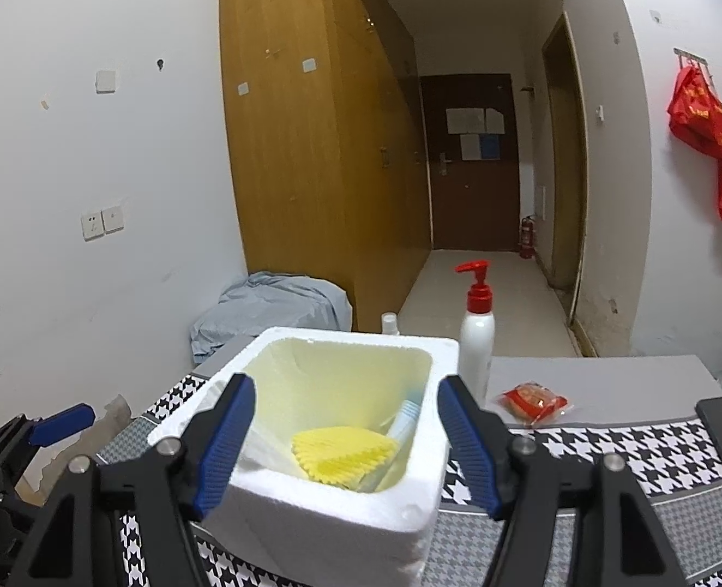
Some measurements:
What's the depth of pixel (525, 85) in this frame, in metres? 2.775 metres
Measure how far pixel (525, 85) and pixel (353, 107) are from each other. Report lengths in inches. 104.6 inches
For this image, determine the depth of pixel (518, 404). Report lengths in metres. 0.372 metres
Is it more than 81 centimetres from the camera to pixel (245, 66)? yep
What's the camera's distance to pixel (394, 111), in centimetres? 215.3 centimetres
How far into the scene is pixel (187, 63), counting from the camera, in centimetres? 108.3 centimetres
